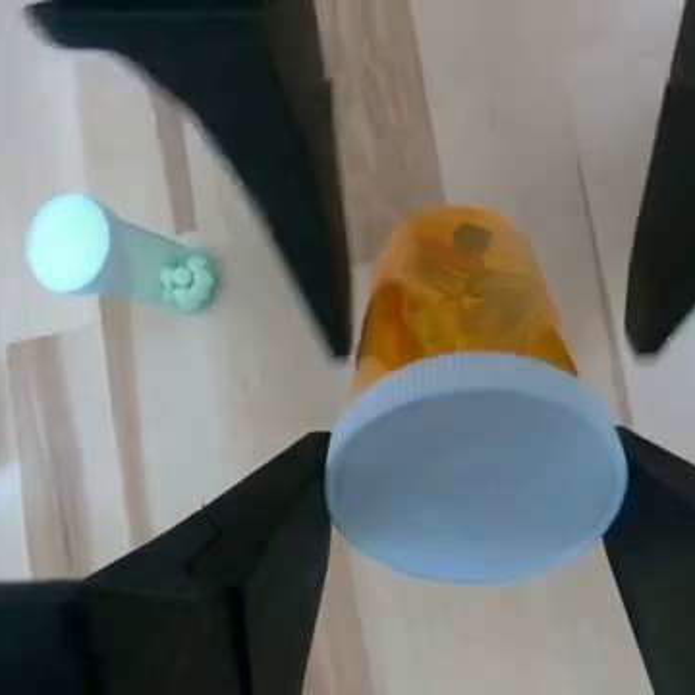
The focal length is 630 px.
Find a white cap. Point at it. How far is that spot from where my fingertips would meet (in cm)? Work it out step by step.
Where the fingertips would meet: at (460, 458), depth ≈ 10.9 cm
White cap: at (475, 452), depth ≈ 9.0 cm
Ahead = object depth - fingertip depth = 9.0 - 10.9 = -1.9 cm
Right of the fingertips ≈ 0.0 cm
Down from the fingertips ≈ -0.4 cm
Distance = √(ahead² + right² + down²) = √((-1.9)² + 0.0² + (-0.4)²) = 1.9 cm
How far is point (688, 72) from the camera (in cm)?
11.5
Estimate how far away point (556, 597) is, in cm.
18.9
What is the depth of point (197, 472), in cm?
21.9
